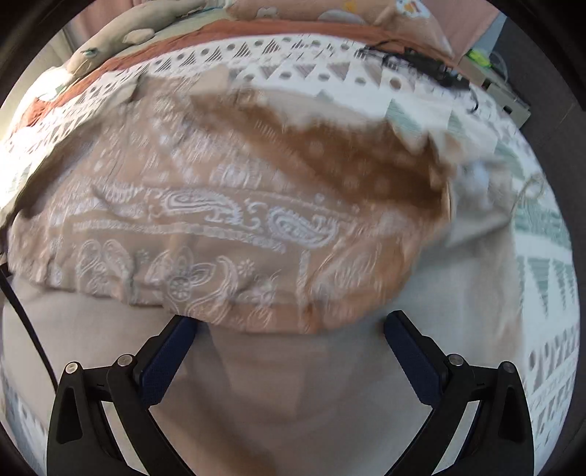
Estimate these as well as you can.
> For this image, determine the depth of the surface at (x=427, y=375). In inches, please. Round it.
~3 in
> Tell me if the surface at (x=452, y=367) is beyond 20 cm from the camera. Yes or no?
No
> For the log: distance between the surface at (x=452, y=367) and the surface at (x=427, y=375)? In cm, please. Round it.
~1 cm
